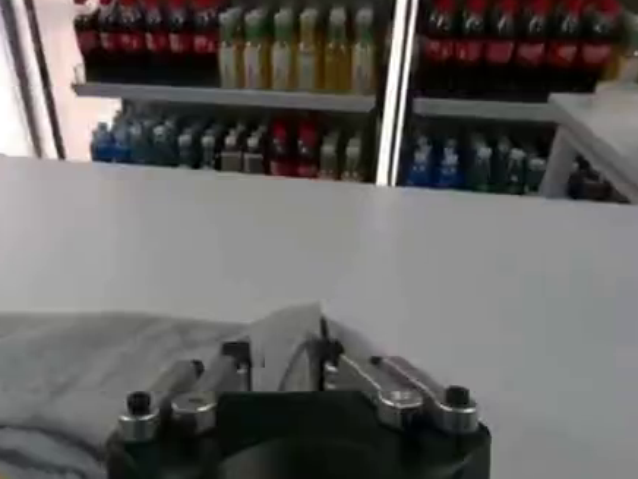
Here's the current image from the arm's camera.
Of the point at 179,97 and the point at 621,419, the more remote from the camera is the point at 179,97.
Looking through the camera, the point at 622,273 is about forty-seven centimetres away.
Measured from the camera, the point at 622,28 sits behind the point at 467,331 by eighty-one centimetres.
